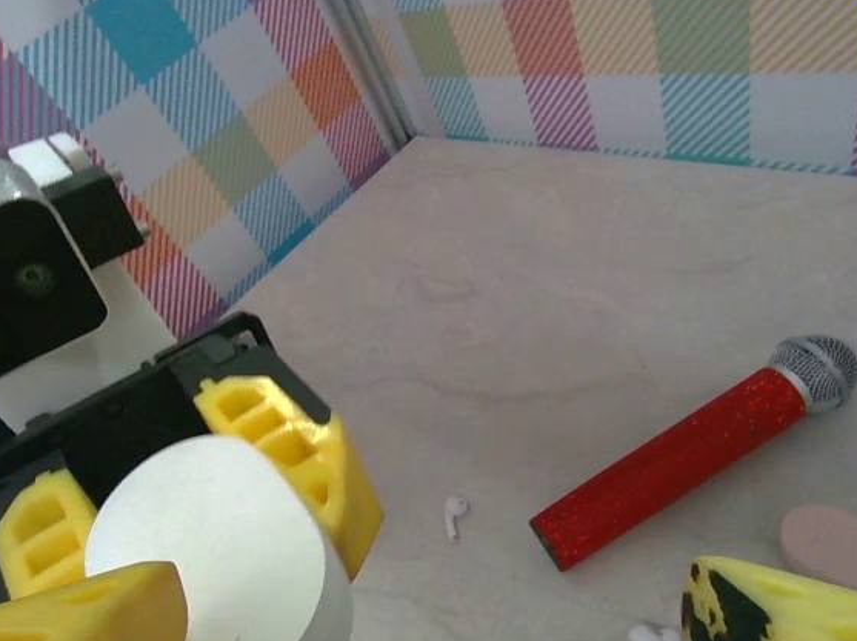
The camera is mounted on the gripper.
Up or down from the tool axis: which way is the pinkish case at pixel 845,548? Down.
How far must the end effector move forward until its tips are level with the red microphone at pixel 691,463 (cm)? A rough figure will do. Roughly 24 centimeters.
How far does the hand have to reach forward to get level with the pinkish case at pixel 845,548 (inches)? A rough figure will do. Roughly 7 inches.
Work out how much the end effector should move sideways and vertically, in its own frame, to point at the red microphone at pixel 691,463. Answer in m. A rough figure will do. Right: 0.16 meters, then down: 0.15 meters.
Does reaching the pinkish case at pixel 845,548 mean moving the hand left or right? Right.
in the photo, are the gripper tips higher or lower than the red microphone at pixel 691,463 Lower.
